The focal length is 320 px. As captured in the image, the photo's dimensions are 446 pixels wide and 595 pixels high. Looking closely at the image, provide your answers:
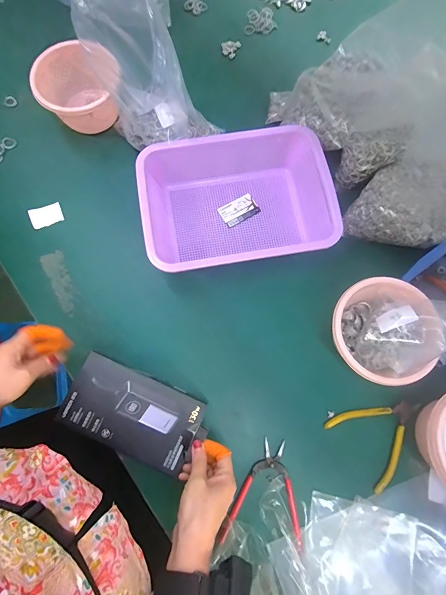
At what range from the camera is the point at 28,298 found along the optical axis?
57.9cm

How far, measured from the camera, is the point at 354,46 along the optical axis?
576 mm

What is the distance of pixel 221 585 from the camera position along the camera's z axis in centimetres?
32.7

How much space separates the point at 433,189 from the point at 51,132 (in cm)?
69.6

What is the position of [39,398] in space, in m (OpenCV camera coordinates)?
(-0.414, 0.228, 0.727)

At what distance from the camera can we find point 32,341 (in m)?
0.435

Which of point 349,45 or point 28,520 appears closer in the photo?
point 28,520

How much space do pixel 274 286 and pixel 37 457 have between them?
464 millimetres

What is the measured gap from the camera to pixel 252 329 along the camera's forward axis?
649 mm

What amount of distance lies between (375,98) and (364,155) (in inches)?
3.47

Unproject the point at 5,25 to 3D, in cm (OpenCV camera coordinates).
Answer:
(-48.1, -60.2, 71.4)

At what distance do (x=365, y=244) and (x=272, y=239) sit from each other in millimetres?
172

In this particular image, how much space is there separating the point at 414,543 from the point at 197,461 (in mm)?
341

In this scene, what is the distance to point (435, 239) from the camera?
509 mm

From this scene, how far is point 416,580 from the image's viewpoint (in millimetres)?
453

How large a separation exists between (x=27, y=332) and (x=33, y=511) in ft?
0.739

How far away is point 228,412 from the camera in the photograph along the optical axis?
61.3cm

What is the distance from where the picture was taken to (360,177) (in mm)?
575

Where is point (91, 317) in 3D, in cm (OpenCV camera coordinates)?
(-22.0, 3.4, 54.2)

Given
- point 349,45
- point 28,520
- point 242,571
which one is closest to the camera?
point 28,520

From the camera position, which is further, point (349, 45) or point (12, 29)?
point (12, 29)

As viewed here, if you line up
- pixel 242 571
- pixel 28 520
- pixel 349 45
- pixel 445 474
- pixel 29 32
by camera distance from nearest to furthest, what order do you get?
pixel 28 520 < pixel 242 571 < pixel 445 474 < pixel 349 45 < pixel 29 32
